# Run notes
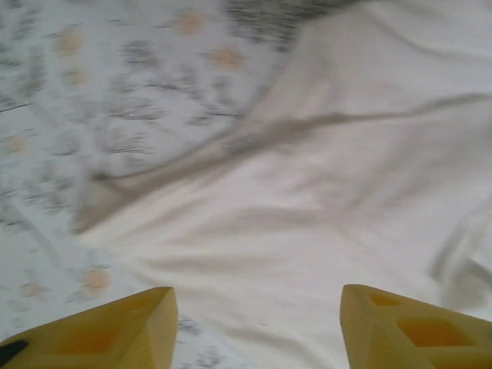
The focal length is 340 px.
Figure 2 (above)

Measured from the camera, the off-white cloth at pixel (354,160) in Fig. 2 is twenty centimetres away.
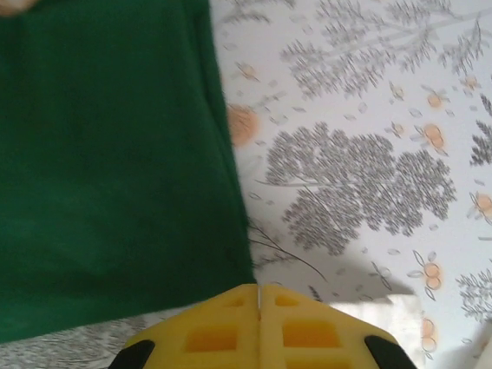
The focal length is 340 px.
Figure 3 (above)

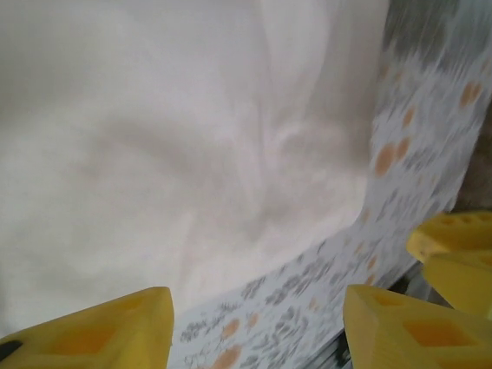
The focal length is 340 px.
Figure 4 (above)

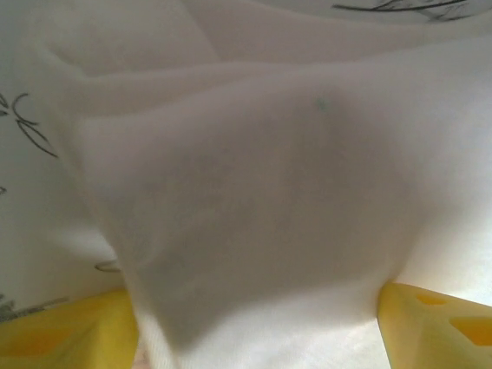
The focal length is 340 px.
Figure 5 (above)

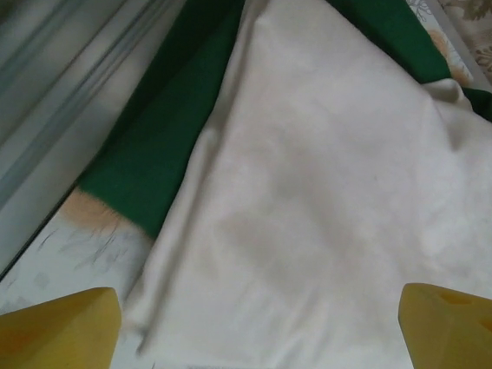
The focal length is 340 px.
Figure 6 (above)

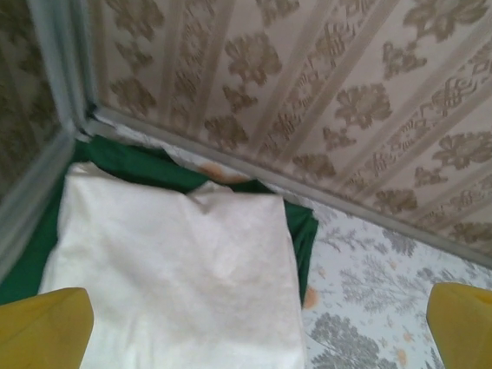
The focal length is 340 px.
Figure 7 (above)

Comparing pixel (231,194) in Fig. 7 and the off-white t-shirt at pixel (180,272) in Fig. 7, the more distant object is pixel (231,194) in Fig. 7.
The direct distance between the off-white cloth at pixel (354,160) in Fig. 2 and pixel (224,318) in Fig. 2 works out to thirteen centimetres.
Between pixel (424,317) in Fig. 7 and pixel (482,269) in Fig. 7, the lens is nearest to pixel (424,317) in Fig. 7.
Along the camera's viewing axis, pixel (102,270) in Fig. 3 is twenty centimetres out.
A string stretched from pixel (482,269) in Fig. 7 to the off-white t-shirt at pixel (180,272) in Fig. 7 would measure forty-eight centimetres.
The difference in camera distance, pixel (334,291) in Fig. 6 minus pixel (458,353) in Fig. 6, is thirteen centimetres.
